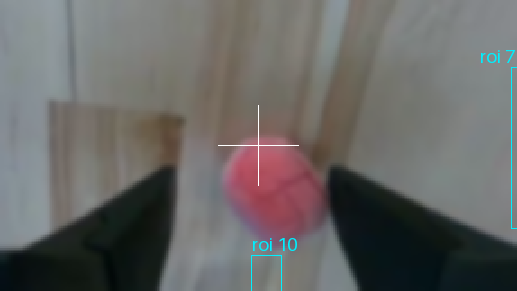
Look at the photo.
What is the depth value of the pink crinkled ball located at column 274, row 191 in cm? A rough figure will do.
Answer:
about 9 centimetres
